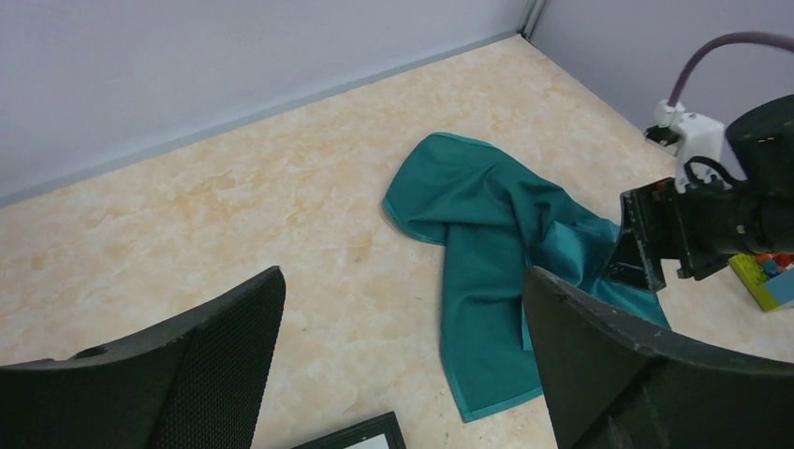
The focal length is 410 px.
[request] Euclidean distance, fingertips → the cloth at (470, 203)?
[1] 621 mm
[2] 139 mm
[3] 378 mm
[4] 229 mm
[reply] [3] 378 mm
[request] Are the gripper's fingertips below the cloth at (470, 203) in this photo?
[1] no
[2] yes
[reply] [2] yes
